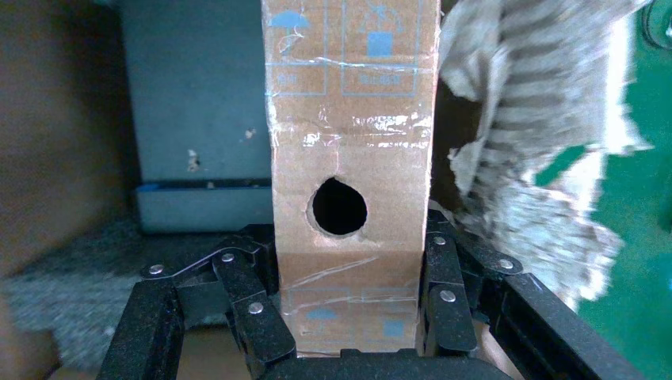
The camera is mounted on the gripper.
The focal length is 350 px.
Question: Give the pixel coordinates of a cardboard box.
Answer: (351,142)

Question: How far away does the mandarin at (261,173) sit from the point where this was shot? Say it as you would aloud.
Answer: not visible

